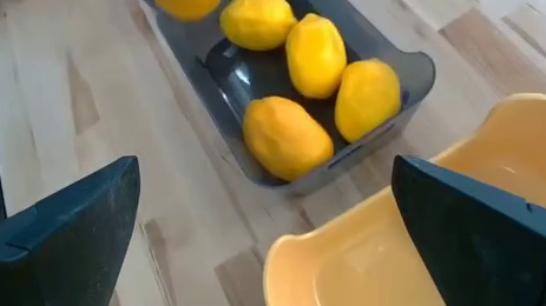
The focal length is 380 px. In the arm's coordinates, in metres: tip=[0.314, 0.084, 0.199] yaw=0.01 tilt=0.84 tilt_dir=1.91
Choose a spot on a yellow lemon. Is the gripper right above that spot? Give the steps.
Yellow lemon: at (315, 46)
Going straight down, the gripper lands at: (341, 233)
Offset right in the picture ≈ -0.004 m
Offset up in the picture ≈ 0.140 m
Picture right, in the arm's axes = (cos(yaw), sin(yaw)) = (cos(0.01), sin(0.01)) = (1.000, 0.010)
Picture up, in the arm's axes = (-sin(yaw), cos(yaw)) = (-0.010, 1.000)
Move = offset right × picture right + offset up × picture up = -0.004 × (1.000, 0.010) + 0.140 × (-0.010, 1.000) = (-0.005, 0.140) m
New position = tip + move = (0.314, 0.084) + (-0.005, 0.140) = (0.309, 0.224) m
Length of the move = √((-0.005)² + 0.140²) = 0.140 m
Lined up (within 0.02 m)? 0.140 ≥ 0.02, so no
